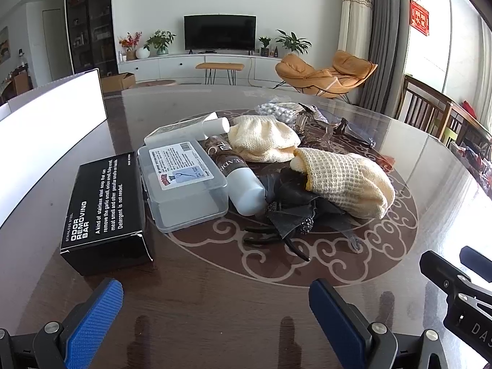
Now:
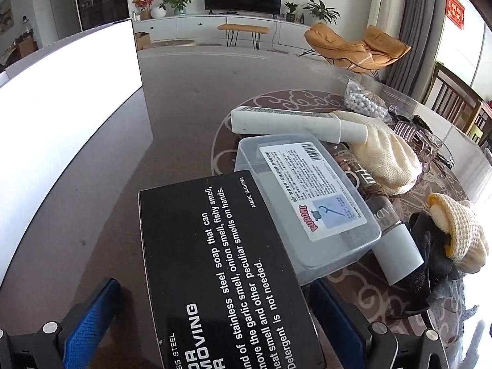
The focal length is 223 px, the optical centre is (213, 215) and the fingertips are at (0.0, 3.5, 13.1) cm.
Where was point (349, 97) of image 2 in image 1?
[261, 108]
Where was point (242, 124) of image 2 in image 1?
[146, 141]
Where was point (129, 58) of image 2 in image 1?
[93, 100]
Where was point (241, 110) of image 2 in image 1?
[154, 132]
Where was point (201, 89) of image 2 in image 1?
[144, 120]
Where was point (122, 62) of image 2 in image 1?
[86, 104]
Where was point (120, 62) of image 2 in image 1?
[84, 105]
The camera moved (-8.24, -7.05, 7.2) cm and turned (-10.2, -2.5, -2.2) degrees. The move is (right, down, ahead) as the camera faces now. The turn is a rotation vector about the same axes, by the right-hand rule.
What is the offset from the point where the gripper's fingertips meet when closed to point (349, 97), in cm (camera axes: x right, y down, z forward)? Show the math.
Match in image 1: (261, 108)
Lens distortion: too large to triangulate
Depth ≈ 21.6 cm
Right of the camera ≈ 17.4 cm
Down from the camera ≈ -15.1 cm
Offset = (right, down, depth) - fingertips = (17.4, -15.1, 21.6) - (0.0, 3.5, 13.1) = (17.4, -18.6, 8.5) cm
Between the fingers? no
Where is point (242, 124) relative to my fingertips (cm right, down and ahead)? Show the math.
Match in image 1: (146, 141)
Lens distortion: too large to triangulate
Depth ≈ 15.2 cm
Right of the camera ≈ 2.1 cm
Down from the camera ≈ -6.6 cm
Offset = (right, down, depth) - fingertips = (2.1, -6.6, 15.2) - (0.0, 3.5, 13.1) = (2.1, -10.1, 2.1) cm
Between the fingers? no
